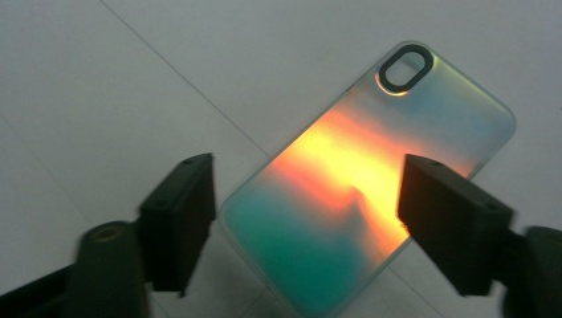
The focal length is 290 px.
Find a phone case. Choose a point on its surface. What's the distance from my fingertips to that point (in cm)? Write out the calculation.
Where the fingertips would meet: pixel (303, 175), depth ≈ 11.2 cm
Phone case: pixel (358, 179), depth ≈ 15.0 cm
Forward = object depth − fingertip depth = 15.0 − 11.2 = 3.8 cm
Right of the fingertips ≈ 3.2 cm
Down from the fingertips ≈ 0.4 cm
Straight-line distance = √(forward² + right² + down²) = √(3.8² + 3.2² + 0.4²) = 5.0 cm
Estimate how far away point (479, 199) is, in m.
0.070
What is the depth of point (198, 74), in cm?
17.0
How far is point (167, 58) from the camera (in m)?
0.174
